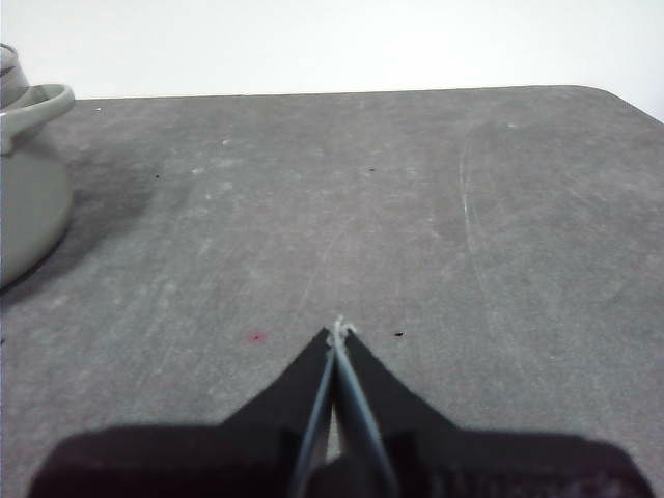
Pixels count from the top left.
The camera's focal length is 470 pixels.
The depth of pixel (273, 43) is 67.3 cm.
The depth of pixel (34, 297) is 32.8 cm.
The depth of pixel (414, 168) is 48.8 cm.
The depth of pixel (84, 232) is 39.7 cm.
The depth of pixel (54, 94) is 32.4 cm.
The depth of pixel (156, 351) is 28.3 cm.
